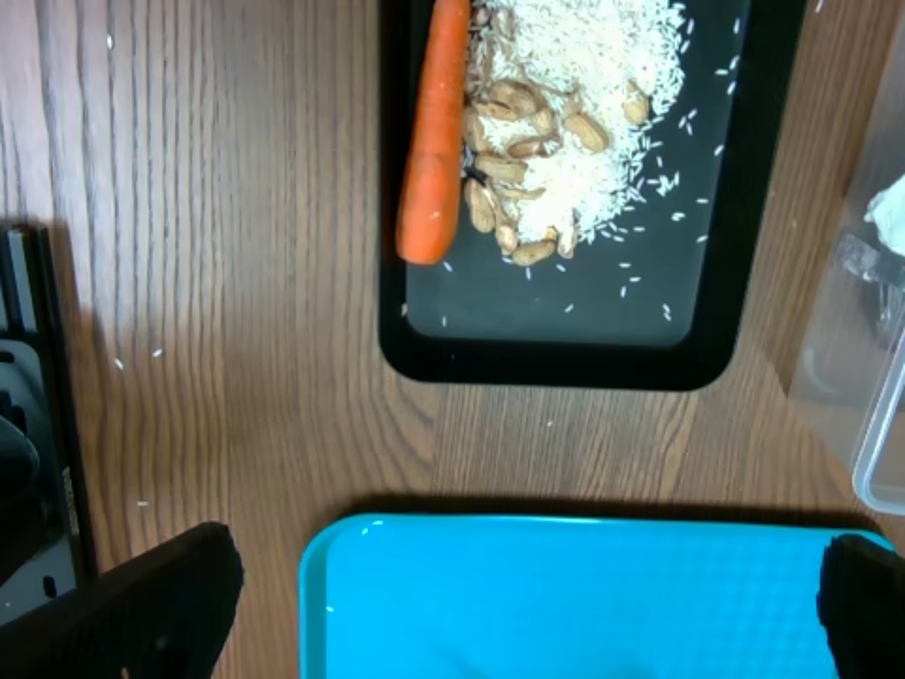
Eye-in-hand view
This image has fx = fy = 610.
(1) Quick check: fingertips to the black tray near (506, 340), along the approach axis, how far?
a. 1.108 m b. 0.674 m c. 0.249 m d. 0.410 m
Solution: c.
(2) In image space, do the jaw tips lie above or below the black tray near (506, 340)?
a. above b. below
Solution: b.
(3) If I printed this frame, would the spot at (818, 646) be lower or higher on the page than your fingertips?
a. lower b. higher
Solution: a.
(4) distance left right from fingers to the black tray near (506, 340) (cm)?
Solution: Left: 1.6 cm
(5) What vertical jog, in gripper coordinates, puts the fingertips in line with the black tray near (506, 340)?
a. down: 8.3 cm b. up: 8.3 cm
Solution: a.
